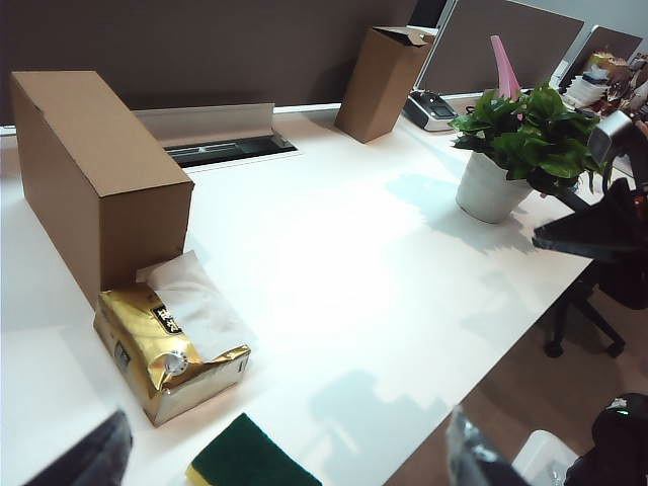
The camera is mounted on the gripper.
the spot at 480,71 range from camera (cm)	158.8
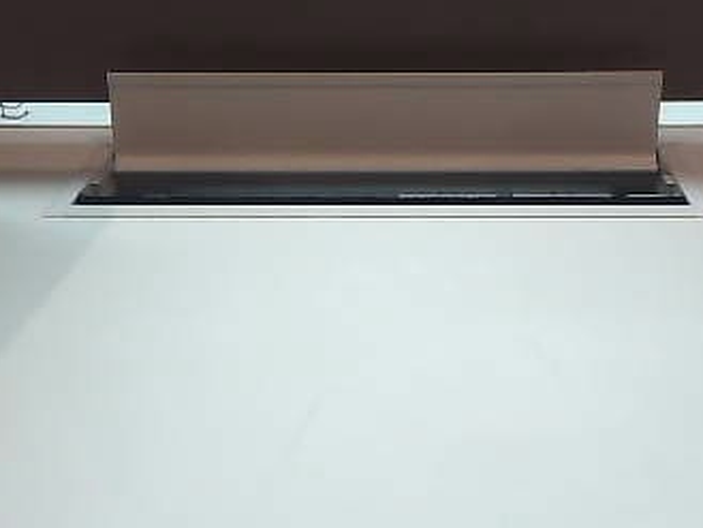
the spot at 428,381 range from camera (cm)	41.6
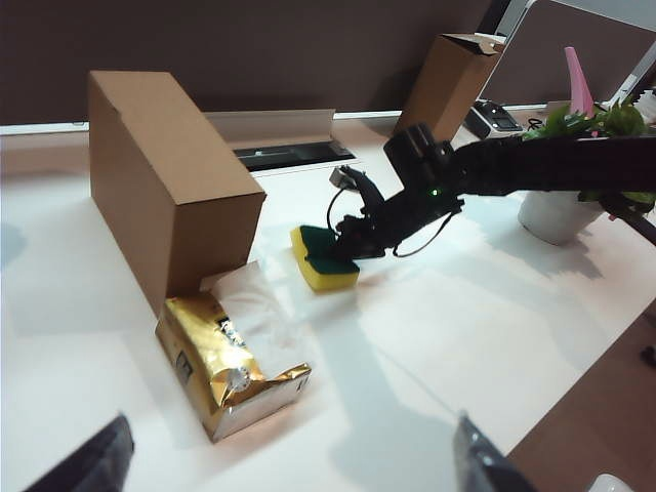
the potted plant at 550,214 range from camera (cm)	92.6
